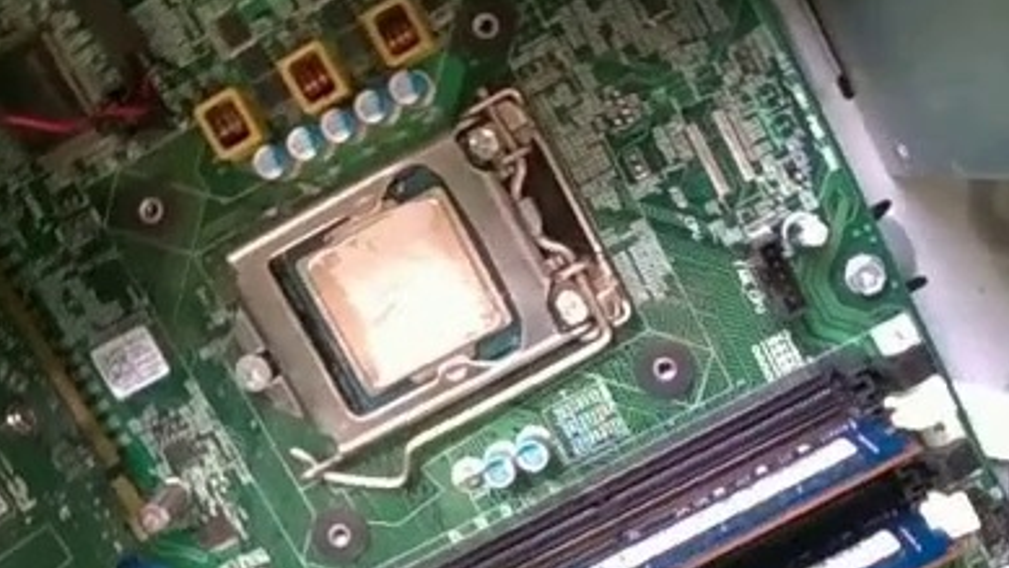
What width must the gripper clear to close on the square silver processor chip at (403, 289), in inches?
Best guess: 1.3 inches.

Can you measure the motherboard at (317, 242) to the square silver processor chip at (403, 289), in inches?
About 0.7 inches apart.

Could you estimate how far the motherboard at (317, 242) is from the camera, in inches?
It's about 7.8 inches away.

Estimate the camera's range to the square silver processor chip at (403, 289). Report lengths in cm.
Somewhere near 19.8 centimetres.

